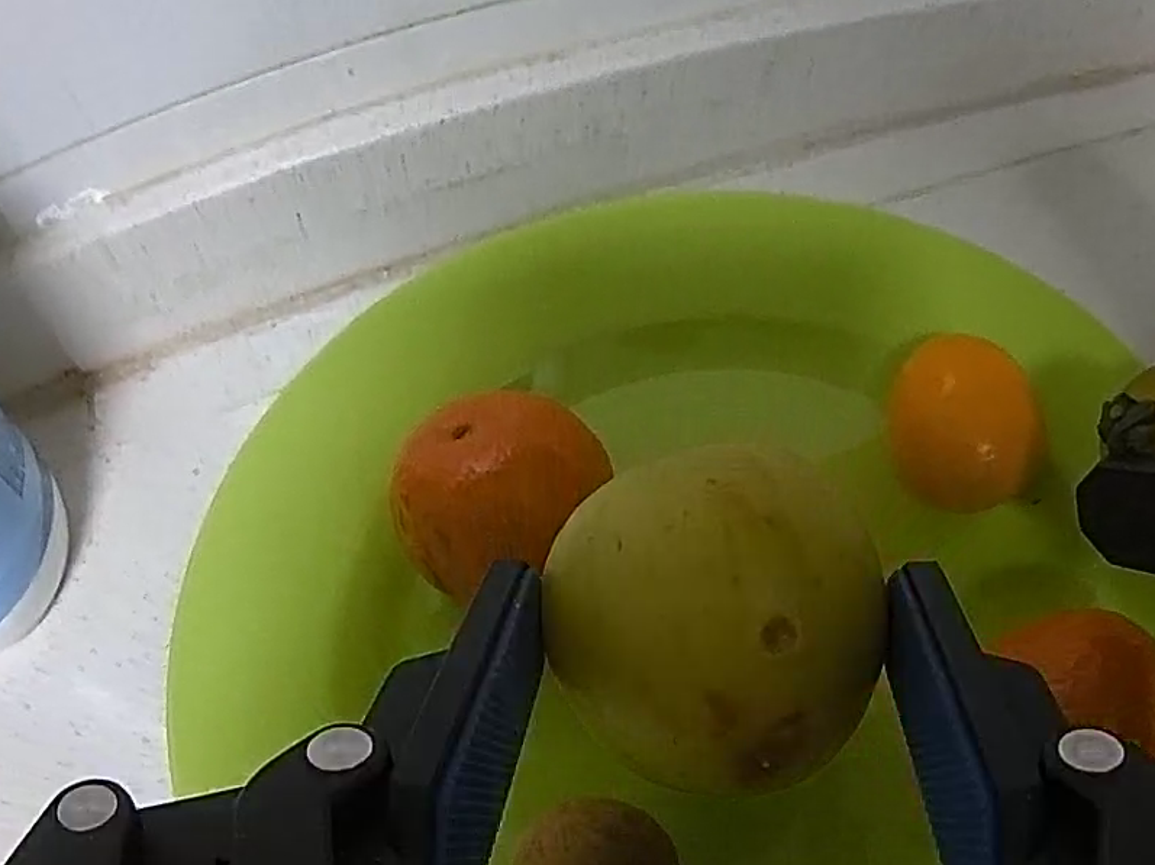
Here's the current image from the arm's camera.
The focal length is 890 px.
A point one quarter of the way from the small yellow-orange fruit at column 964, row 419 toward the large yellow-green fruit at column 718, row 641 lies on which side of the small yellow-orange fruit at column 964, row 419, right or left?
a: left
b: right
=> a
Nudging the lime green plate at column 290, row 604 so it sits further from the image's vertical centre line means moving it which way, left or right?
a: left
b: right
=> a
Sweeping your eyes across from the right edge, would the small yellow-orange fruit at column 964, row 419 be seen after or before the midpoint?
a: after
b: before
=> b
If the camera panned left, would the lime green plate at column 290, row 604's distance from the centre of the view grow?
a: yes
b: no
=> b
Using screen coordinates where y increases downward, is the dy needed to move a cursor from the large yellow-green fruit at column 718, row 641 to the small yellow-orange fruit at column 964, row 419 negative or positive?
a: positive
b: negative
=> b
